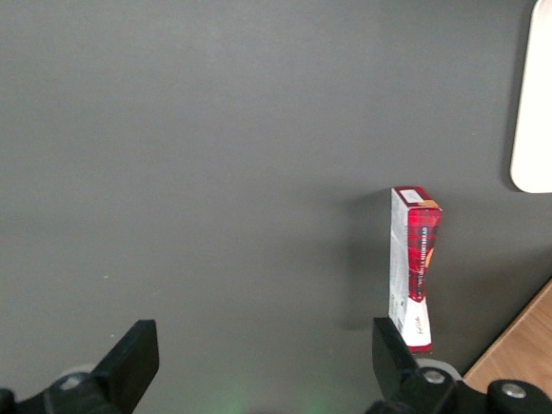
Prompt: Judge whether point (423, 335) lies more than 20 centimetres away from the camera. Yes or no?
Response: yes

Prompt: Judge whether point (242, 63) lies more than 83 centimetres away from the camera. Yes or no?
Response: no

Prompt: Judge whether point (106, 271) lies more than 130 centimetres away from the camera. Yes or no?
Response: no

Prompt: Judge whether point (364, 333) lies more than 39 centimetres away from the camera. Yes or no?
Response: yes

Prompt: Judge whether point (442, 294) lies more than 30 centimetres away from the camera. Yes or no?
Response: yes

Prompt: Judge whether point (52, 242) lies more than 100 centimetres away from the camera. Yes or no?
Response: no

